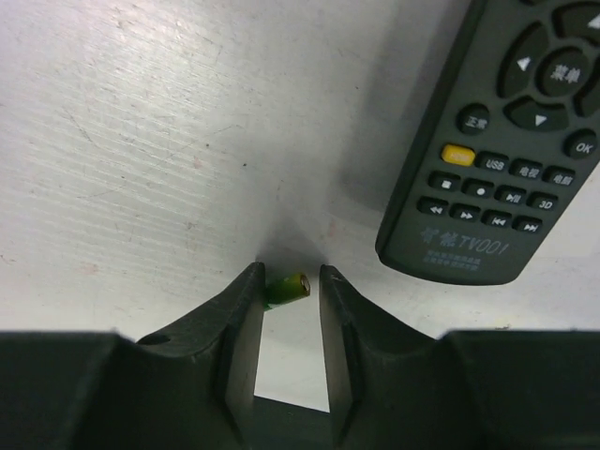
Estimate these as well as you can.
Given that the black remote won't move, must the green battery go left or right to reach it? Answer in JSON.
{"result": "right"}
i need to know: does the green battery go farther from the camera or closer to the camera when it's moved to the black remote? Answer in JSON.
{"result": "closer"}
